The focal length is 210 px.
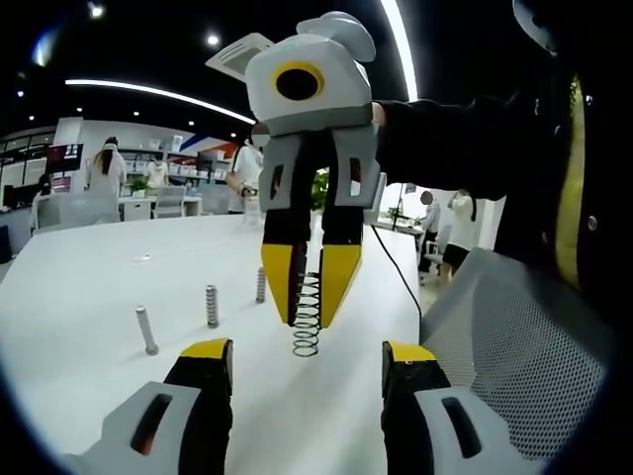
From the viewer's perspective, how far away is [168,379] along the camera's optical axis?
0.177 ft

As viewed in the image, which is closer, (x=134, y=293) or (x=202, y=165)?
(x=134, y=293)

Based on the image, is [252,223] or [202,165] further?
[202,165]

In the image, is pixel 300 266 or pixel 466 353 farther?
pixel 466 353

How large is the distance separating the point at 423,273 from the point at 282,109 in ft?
12.30

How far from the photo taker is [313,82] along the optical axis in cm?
8.6

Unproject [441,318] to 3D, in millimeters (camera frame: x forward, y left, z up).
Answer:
(282, -217, -119)

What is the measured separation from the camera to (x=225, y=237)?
0.74m

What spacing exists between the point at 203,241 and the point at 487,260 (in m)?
0.74

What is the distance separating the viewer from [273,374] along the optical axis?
0.18m

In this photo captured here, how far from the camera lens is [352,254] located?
10.9cm

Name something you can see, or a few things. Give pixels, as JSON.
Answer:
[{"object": "spring", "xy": [308, 315]}]

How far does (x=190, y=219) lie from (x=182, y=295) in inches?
35.33

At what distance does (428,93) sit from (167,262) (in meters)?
3.48

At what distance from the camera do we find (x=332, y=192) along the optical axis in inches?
4.83

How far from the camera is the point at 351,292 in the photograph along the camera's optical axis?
1.381 feet

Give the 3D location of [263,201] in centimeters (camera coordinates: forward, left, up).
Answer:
(13.3, 3.1, 3.0)

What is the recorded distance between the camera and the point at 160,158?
3724 mm
